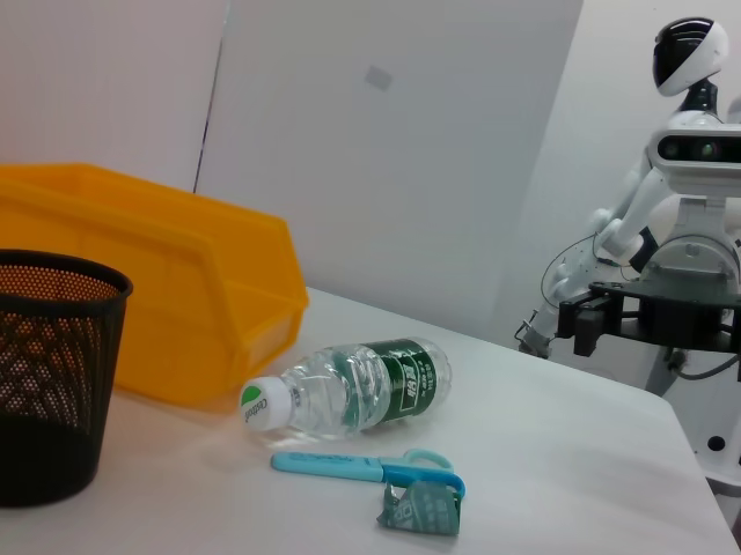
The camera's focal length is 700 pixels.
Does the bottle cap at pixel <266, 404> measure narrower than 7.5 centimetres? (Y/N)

Y

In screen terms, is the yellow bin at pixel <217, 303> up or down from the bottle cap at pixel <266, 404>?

up

